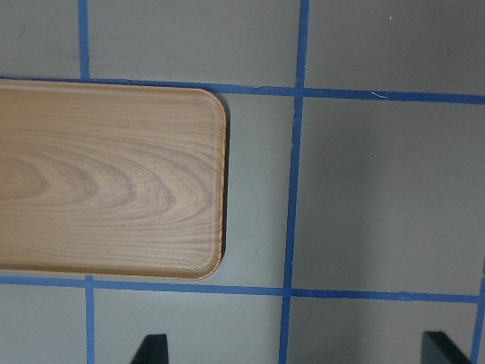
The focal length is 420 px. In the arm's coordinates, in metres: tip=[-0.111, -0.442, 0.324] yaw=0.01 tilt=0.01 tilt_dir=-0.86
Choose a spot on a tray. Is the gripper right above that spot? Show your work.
Tray: at (97, 178)
Going straight down, the gripper lands at: (270, 208)
Gap right in the image ~ -0.205 m
Gap up in the image ~ 0.040 m
Image right, in the arm's axes = (cos(yaw), sin(yaw)) = (cos(0.01), sin(0.01)) = (1.000, 0.010)
Image up, in the arm's axes = (-sin(yaw), cos(yaw)) = (-0.010, 1.000)
Move = gap right * image right + gap up * image up = -0.205 * (1.000, 0.010) + 0.040 * (-0.010, 1.000) = (-0.205, 0.038) m
Goal = tip + move = (-0.111, -0.442) + (-0.205, 0.038) = (-0.316, -0.404) m
Distance to move = sqrt((-0.205)**2 + 0.038**2) = 0.208 m
Lined up (within 0.02 m)? 0.208 >= 0.02, so no
